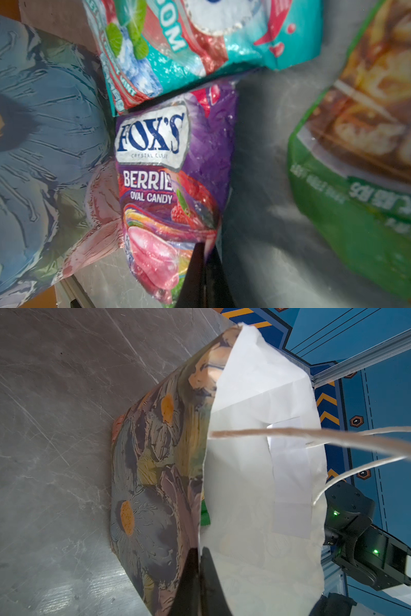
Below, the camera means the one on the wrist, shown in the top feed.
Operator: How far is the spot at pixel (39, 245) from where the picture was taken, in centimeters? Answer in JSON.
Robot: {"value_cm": 12.6}
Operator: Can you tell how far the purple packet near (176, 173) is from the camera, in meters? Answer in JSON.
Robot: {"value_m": 0.100}
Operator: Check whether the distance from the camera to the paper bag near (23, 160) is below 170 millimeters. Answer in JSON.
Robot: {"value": true}
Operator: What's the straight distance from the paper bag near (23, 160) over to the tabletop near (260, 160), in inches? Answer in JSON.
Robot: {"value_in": 5.8}
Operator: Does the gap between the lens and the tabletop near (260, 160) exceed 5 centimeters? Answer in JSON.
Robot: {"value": true}
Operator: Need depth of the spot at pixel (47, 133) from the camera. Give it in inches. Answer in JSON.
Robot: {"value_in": 5.0}
